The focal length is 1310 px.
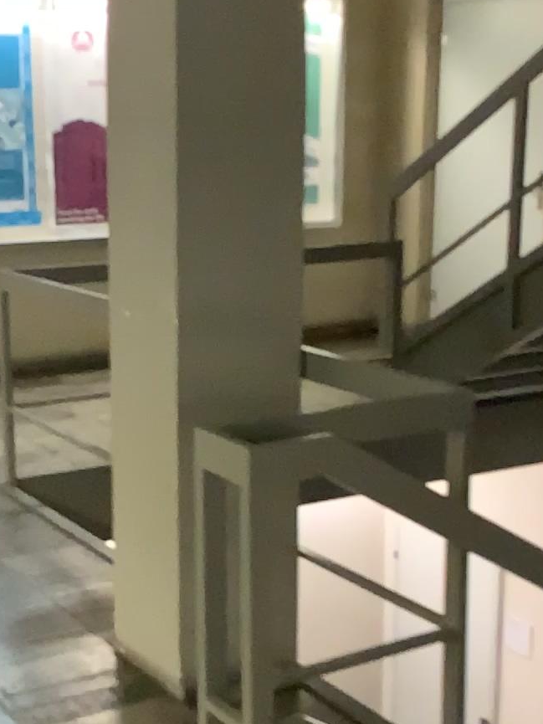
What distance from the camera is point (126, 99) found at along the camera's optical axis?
321cm

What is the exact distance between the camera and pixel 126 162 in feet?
10.7

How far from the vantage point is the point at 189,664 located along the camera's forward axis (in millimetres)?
3309

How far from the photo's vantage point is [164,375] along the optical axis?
3336mm

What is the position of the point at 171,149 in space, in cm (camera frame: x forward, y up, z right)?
(324, 52, -25)

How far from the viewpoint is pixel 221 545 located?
9.14 feet

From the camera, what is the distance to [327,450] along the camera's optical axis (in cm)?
266

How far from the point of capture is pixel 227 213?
328 centimetres

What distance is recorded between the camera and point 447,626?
3132 mm

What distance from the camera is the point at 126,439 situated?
3479 mm
